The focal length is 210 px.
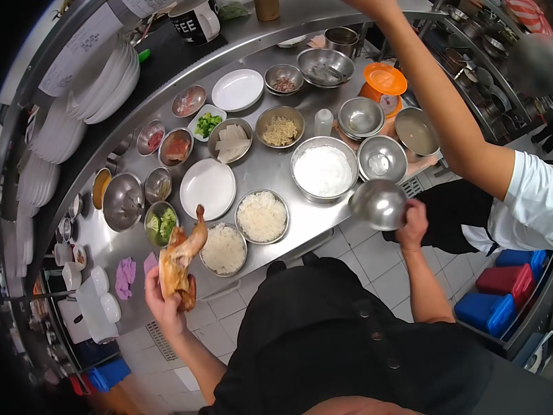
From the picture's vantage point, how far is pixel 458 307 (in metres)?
1.260

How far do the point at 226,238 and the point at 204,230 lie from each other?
312 millimetres

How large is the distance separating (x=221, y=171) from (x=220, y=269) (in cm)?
33.7

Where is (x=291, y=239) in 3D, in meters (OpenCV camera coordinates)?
(0.051, 0.115, 0.751)

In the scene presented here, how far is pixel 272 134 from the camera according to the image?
0.754m

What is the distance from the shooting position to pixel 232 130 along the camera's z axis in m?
0.750

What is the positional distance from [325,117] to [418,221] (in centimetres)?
39.7

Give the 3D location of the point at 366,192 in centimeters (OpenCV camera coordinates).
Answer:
(22.4, -3.8, 49.6)

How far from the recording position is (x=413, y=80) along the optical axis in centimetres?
21.6

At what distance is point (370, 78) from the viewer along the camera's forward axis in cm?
60.3

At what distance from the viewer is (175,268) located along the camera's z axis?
1.030 ft

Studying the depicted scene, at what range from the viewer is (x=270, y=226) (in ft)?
2.221

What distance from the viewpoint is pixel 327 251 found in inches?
61.75

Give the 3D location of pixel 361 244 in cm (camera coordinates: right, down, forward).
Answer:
(63.1, 28.1, 147.6)

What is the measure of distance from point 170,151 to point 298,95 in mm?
568

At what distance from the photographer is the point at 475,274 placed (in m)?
1.296

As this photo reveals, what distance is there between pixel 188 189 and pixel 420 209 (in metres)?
0.753

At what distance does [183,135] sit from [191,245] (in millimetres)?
618
